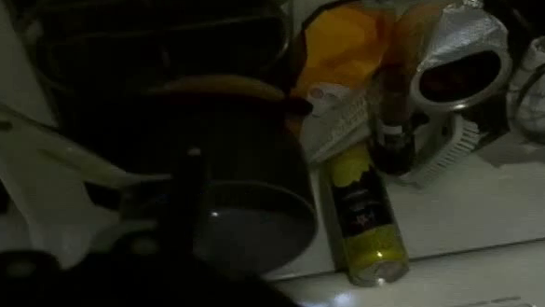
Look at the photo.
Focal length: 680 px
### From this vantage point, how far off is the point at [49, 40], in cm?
54.4 cm

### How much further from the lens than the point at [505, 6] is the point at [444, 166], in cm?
18.5 cm

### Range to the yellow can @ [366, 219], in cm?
67.8 cm

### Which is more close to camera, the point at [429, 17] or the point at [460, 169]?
the point at [429, 17]

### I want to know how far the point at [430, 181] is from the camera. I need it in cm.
79.4 cm

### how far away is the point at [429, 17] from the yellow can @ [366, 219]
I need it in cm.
22.3 cm

